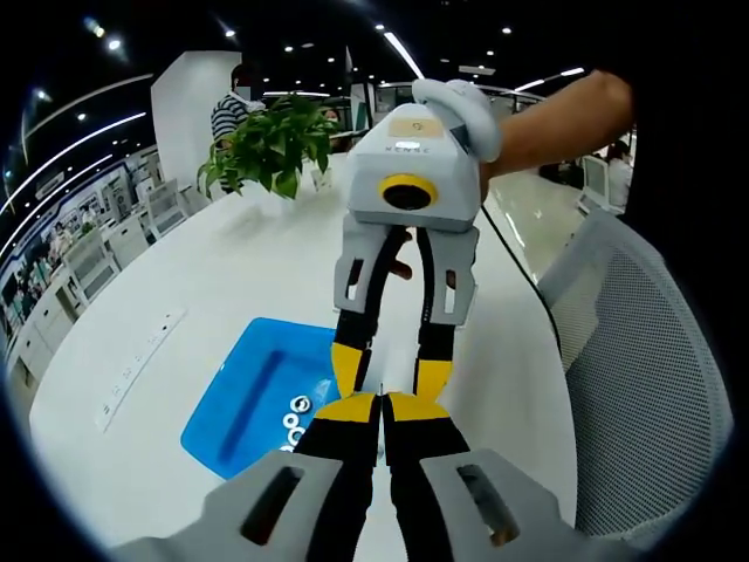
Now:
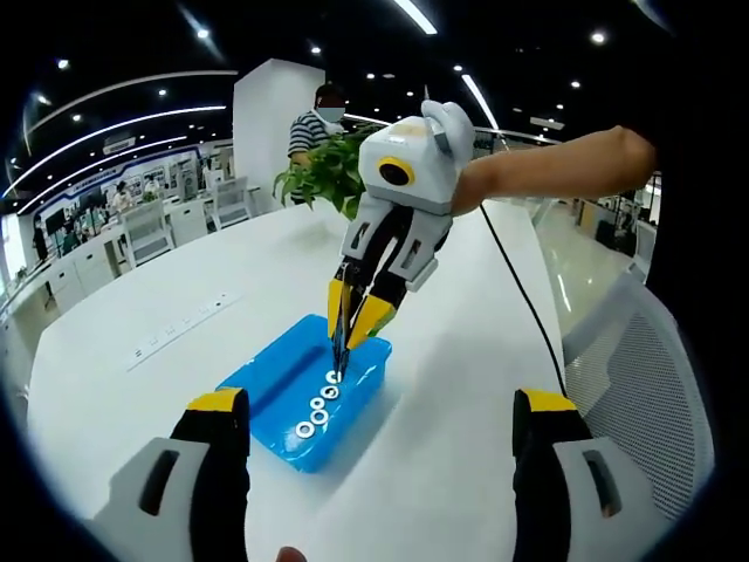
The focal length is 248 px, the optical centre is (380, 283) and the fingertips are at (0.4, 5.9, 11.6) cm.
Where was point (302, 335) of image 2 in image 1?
[254, 343]
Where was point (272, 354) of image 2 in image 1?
[227, 376]
